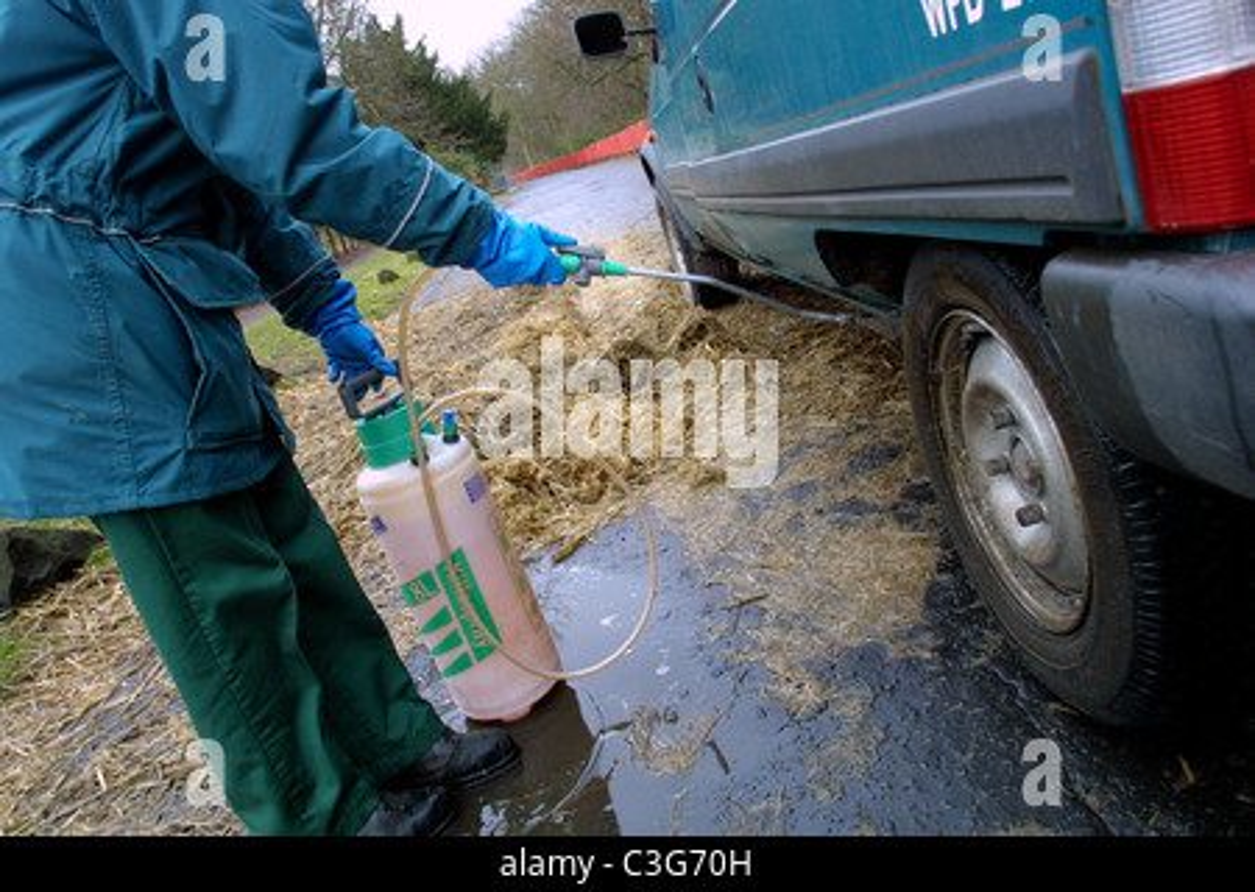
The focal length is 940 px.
1. Of the green waterproof trouser and the pressure sprayer bottle, which one is farther from the camera?
pressure sprayer bottle
2. Is the black rubber boot at pixel (461, 759) or the van tyre at pixel (1061, 497) the nearer one?
van tyre
3. Distance of pixel (230, 464) from the lens in feet? Just the number.
3.9
